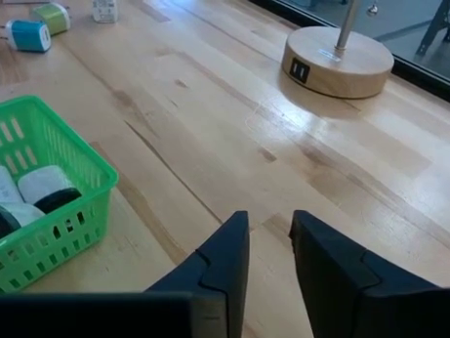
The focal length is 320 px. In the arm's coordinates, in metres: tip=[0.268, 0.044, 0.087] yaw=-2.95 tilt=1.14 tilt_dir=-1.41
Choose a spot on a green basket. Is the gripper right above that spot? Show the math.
Green basket: pixel (82, 181)
Going straight down, the gripper lands at: (252, 332)
Offset right in the image ≈ -0.115 m
Offset up in the image ≈ 0.080 m
Image right, in the arm's axes = (cos(yaw), sin(yaw)) = (cos(-2.95), sin(-2.95)) = (-0.982, -0.190)
Image up, in the arm's axes = (-sin(yaw), cos(yaw)) = (0.190, -0.982)
Move = offset right × image right + offset up × image up = -0.115 × (-0.982, -0.190) + 0.080 × (0.190, -0.982) = (0.128, -0.057) m
Target = tip + move = (0.268, 0.044) + (0.128, -0.057) = (0.396, -0.013) m
Distance to move = √(0.128² + (-0.057)²) = 0.140 m
Lined up (within 0.02 m)? 0.140 ≥ 0.02, so no
